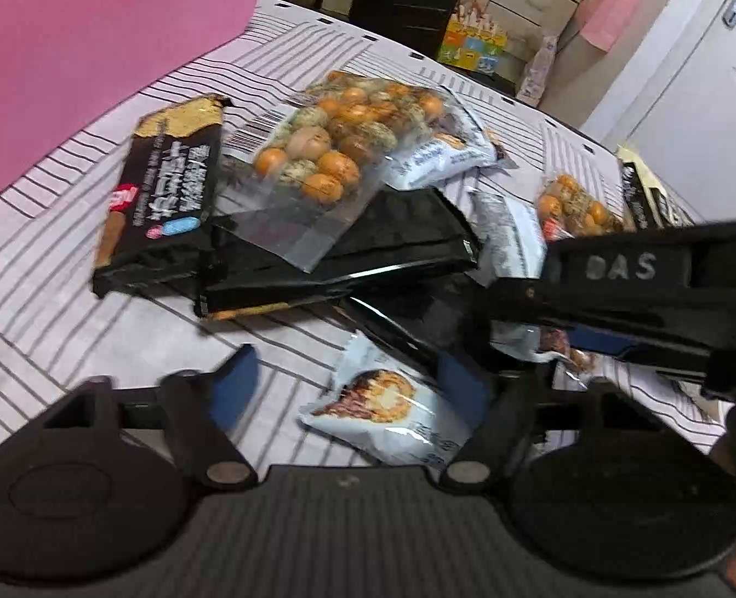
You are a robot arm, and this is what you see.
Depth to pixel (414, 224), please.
7.1 in
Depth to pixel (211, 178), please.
6.5 in
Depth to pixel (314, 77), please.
11.6 in
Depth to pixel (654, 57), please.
31.7 in
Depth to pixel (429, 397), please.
5.8 in
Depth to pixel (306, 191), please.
7.0 in
